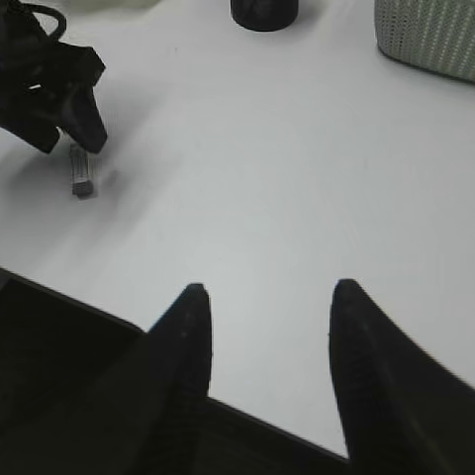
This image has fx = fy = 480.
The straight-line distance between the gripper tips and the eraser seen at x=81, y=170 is 318 millimetres.
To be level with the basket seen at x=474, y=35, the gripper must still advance 345 millimetres.
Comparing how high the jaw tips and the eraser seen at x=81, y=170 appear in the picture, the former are lower.
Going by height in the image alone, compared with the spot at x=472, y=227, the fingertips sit lower.
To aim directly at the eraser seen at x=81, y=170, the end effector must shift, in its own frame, down.
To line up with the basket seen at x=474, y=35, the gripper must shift right.
